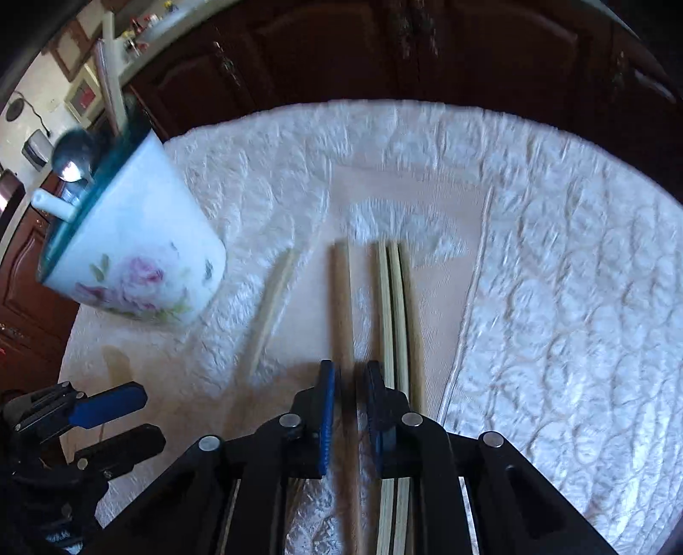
Of the surface at 433,289 and the surface at 272,115, the lower depth value goes to the surface at 433,289.
Comparing the surface at 564,230 and the surface at 167,352, the smaller distance from the camera belongs to the surface at 564,230.
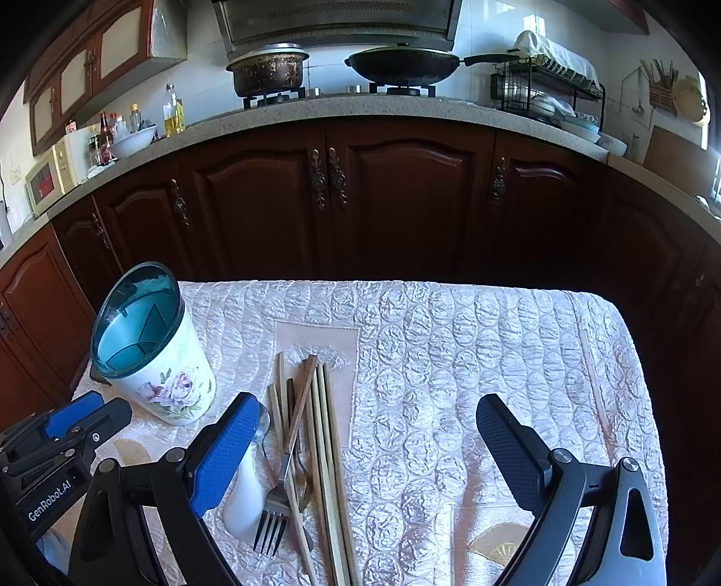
Of the surface at 385,436 and the surface at 335,268, the lower depth value goes to the surface at 385,436.
Comparing the surface at 148,368 and the surface at 514,104, the smaller distance from the camera belongs to the surface at 148,368.
